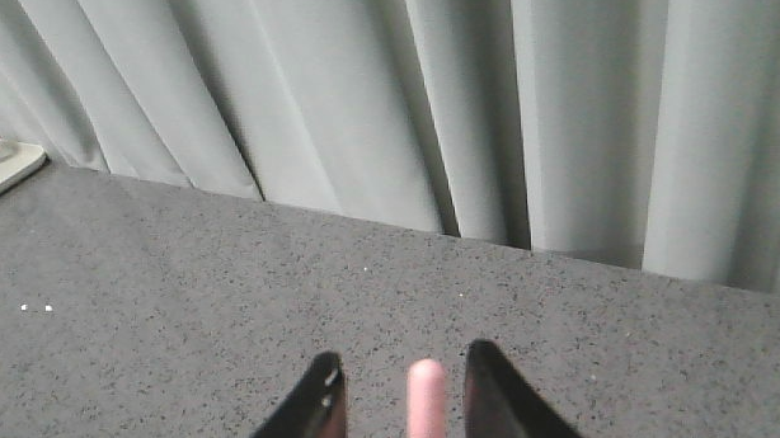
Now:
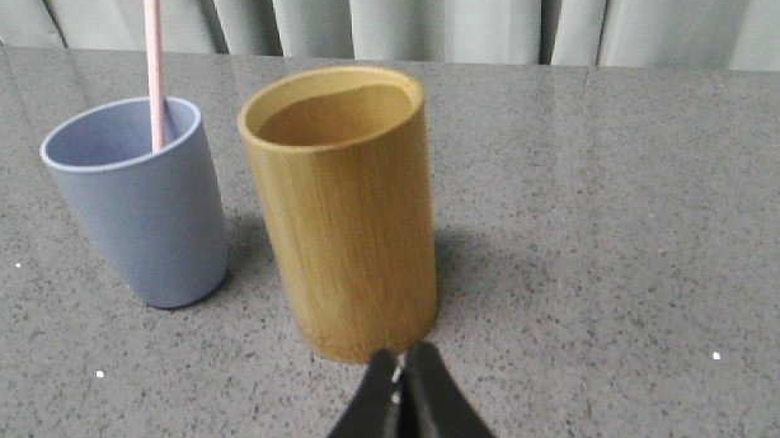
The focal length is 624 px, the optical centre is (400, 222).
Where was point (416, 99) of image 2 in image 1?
out of view
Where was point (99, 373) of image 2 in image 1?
out of view
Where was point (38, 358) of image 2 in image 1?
out of view
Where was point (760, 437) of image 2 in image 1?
out of view
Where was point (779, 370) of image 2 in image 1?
out of view
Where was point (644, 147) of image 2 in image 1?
out of view
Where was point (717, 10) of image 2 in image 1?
out of view
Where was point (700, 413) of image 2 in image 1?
out of view
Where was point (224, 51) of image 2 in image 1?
[451, 225]
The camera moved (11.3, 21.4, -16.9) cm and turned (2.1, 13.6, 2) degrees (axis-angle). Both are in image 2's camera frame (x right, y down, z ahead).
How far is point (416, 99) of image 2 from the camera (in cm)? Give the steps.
Same point in image 1: out of view, so can't triangulate
Estimated depth: about 26.9 cm
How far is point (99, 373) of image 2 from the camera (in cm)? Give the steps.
Same point in image 1: out of view, so can't triangulate
Estimated depth: about 32.9 cm
